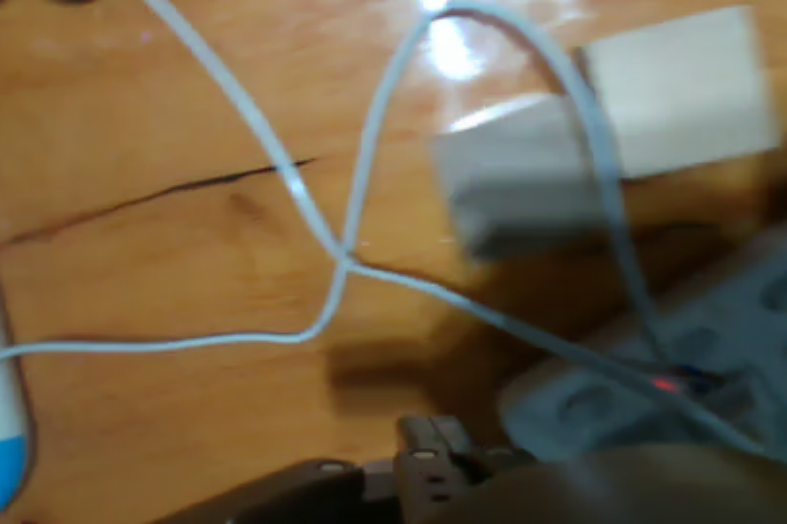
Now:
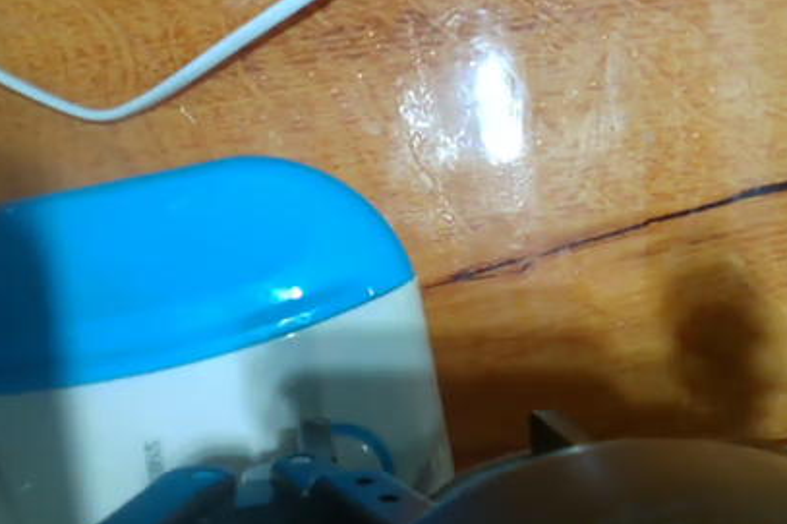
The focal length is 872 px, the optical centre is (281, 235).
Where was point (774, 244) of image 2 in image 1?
[189, 220]
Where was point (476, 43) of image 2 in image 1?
[12, 95]
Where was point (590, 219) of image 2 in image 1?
[85, 205]
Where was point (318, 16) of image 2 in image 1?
out of view
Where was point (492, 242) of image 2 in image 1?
[31, 219]
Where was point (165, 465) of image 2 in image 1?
out of view
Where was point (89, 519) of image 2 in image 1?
out of view
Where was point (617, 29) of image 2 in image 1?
[92, 87]
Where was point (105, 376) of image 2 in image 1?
out of view
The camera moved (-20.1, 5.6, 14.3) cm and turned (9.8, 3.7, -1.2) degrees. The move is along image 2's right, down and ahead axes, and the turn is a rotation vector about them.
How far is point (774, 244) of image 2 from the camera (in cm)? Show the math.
In image 1: (189, 220)
Lens distortion: small
Without the rotation = (189, 220) rotated by (-9.8, -3.7, 1.2) degrees = (129, 368)
Shift in x = 129 − 774 = -645 px
Pixels from centre = 129 − 281 = -152 px
Depth = (focal length × move right − pixels from centre × move ahead) / shift = (872 × (-20.1) − (-152) × 14.3) / (-645) = (-17527.2 − (-2173.6)) / (-645) = -15353.6 / (-645) = 23.8 cm
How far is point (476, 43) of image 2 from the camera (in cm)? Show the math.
In image 1: (12, 95)
Lens distortion: small
Without the rotation = (12, 95) rotated by (-9.8, -3.7, 1.2) degrees = (-46, 238)
Shift in x = -46 − 476 = -522 px
Pixels from centre = -46 − 281 = -327 px
Depth = (focal length × move right − pixels from centre × move ahead) / shift = (872 × (-20.1) − (-327) × 14.3) / (-522) = (-17527.2 − (-4676.1)) / (-522) = -12851.1 / (-522) = 24.6 cm
